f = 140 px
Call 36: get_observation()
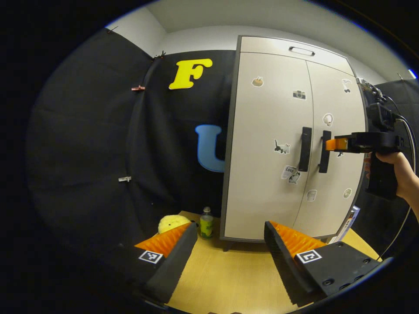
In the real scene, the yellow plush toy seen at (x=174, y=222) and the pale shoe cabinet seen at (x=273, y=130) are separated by 62.4 cm, point to point.
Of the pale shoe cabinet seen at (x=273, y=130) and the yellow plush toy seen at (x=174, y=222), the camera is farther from the yellow plush toy.
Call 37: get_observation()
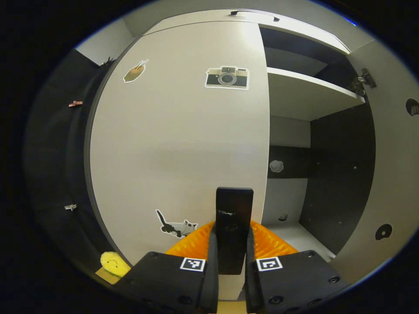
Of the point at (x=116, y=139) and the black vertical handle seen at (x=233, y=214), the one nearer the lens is the black vertical handle seen at (x=233, y=214).
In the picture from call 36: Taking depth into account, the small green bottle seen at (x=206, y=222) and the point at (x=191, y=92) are 86.7 cm apart.
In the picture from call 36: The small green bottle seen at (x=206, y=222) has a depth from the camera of 60.3 cm.
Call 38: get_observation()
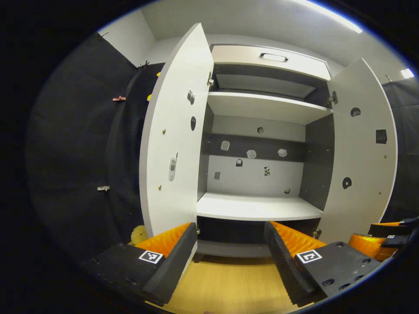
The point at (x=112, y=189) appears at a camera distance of 83.4 cm.
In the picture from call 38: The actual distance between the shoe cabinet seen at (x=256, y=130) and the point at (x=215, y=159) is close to 26.4 cm.
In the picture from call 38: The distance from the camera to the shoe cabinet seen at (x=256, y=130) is 66.5 cm.
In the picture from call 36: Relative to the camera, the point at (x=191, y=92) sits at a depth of 81.6 cm.
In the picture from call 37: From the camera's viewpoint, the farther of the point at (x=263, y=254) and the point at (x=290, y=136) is the point at (x=290, y=136).
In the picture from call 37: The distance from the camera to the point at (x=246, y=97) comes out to 13.4 cm.
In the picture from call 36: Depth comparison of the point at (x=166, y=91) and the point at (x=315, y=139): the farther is the point at (x=166, y=91).
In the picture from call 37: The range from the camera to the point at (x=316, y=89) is 16.7 cm.
